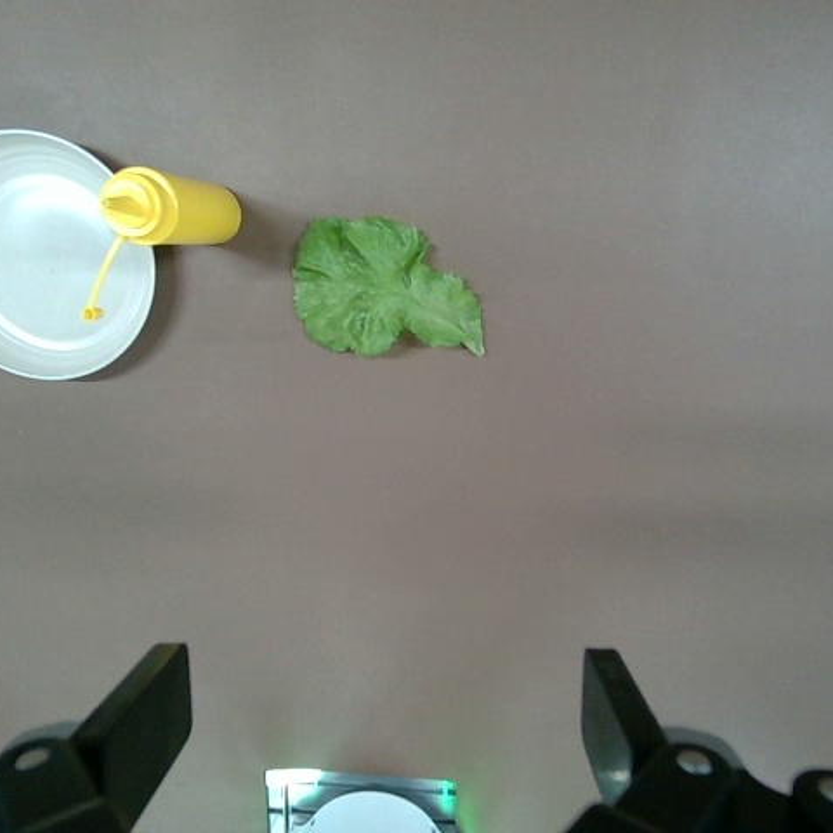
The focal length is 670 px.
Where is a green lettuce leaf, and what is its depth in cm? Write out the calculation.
Position in the image: (386, 287)
Endpoints: (294, 288), (467, 285)
Apparent span = √((467 − 294)² + (288 − 285)²) = 173 px
Actual span ≈ 14.4 cm
Depth = focal length × actual span ÷ apparent span = 670 × 14.4 ÷ 173 = 55.8 cm
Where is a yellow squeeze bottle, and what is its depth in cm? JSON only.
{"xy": [183, 209], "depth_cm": 43.1}
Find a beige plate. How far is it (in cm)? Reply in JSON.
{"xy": [0, 261], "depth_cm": 56.2}
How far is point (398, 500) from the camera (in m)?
0.607
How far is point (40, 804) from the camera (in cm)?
9.5
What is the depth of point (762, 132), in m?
0.517
